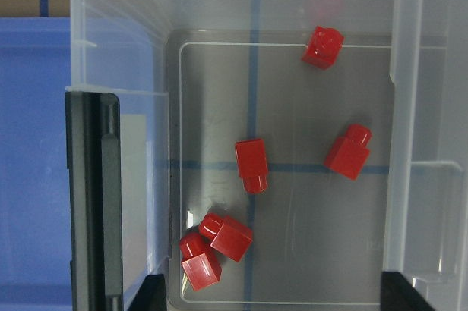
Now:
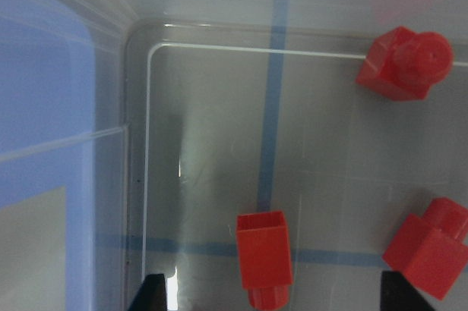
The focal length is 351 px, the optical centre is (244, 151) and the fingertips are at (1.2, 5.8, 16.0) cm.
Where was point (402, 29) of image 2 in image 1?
[319, 27]
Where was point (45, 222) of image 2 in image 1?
[137, 132]
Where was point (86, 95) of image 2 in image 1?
[149, 71]
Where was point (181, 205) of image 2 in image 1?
[202, 138]
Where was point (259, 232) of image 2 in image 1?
[247, 144]
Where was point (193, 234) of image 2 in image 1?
[210, 157]
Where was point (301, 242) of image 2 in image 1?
[274, 158]
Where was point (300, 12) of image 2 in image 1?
[266, 21]
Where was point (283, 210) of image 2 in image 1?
[262, 138]
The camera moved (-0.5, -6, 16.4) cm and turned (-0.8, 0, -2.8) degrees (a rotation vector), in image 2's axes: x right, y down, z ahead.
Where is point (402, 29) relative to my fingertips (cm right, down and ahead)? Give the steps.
In image 1: (319, 27)
Lens distortion: small
Without the rotation = (319, 27) rotated by (0.8, 0, 2.8) degrees = (325, 25)
Parallax in x = 325 - 402 = -77 px
Pixels from centre = 325 - 244 = 81 px
Depth = (focal length * move right - pixels from centre * move ahead) / parallax = (351 * (-0.5) - 81 * 16.4) / (-77) = (-175.5 - 1328.4) / (-77) = -1503.9 / (-77) = 19.5 cm
Right of the camera = (x - centre x) * depth / focal length = (402 - 244) * 19.5 / 351 = 8.8 cm
Down from the camera = (y - centre y) * depth / focal length = (29 - 151) * 19.5 / 351 = -6.8 cm
Offset = (right, down, depth) - fingertips = (8.8, -6.8, 19.5) - (1.2, 5.8, 16.0) = (7.6, -12.6, 3.5) cm
If I closed now, would that point be between the fingertips? no
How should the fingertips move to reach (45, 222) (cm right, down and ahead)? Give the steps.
In image 1: (137, 132)
Lens distortion: small
Without the rotation = (137, 132) rotated by (0.8, 0, 2.8) degrees = (138, 122)
Parallax in y = 122 - 222 = -100 px
Pixels from centre = 122 - 151 = -29 px
Depth = (focal length * move down - pixels from centre * move ahead) / parallax = (351 * (-6) - (-29) * 16.4) / (-100) = (-2106 - (-475.6)) / (-100) = -1630.4 / (-100) = 16.3 cm
Right of the camera = (x - centre x) * depth / focal length = (45 - 244) * 16.3 / 351 = -9.2 cm
Down from the camera = (y - centre y) * depth / focal length = (222 - 151) * 16.3 / 351 = 3.3 cm
Offset = (right, down, depth) - fingertips = (-9.2, 3.3, 16.3) - (1.2, 5.8, 16.0) = (-10.4, -2.5, 0.3) cm
If I closed now, would that point be between the fingertips? no
